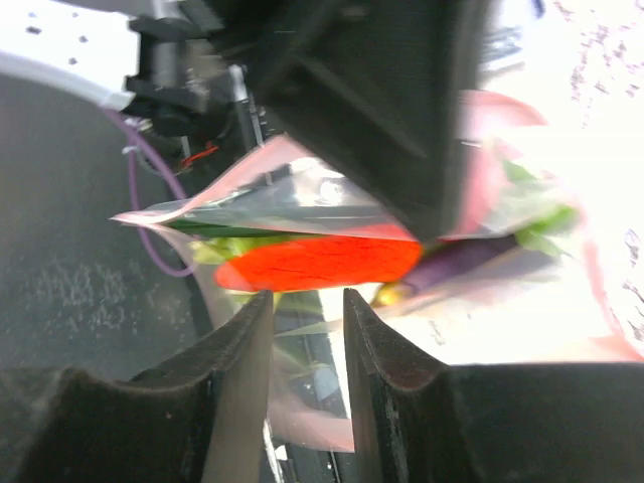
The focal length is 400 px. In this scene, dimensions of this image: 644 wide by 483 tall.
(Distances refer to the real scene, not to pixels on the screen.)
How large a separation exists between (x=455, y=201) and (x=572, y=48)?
36.5 centimetres

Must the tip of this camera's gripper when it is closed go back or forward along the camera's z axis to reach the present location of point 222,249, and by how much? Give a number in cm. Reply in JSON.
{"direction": "forward", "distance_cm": 3.9}

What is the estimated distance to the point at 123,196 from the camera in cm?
48.8

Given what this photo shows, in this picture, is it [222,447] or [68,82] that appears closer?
[222,447]

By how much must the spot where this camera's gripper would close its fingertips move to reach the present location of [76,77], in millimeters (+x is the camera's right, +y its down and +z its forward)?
(-180, -144, 144)

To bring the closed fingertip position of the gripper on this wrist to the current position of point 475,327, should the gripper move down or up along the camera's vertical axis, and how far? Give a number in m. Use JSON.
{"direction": "down", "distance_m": 0.065}

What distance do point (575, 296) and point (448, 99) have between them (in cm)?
35.1

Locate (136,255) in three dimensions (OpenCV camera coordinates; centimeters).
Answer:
(-23.1, 1.4, 48.2)

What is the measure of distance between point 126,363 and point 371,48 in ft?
1.630

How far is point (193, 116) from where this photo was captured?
14.15 inches

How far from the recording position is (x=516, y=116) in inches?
4.54

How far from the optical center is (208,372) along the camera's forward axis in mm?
73

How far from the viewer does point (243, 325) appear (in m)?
0.103

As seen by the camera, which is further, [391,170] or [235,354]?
[391,170]

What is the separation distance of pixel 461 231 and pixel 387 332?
62mm

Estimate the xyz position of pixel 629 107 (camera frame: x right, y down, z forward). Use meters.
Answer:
(0.288, -0.129, 0.369)

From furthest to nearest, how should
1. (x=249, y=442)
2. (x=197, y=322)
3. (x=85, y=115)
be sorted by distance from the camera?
(x=85, y=115) > (x=197, y=322) > (x=249, y=442)

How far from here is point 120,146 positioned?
1.606 ft

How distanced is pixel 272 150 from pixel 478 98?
2.75 inches

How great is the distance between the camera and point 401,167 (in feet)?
0.421

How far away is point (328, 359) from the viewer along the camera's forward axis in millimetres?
430

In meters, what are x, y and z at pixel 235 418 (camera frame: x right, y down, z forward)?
(-0.017, 0.033, 0.075)

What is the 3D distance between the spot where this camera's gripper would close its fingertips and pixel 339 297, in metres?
0.282

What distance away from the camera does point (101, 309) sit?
0.493 metres

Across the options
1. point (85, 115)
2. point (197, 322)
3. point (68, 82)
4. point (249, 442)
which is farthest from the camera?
point (85, 115)

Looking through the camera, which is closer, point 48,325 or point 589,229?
point 589,229

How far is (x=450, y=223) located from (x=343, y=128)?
4.9 centimetres
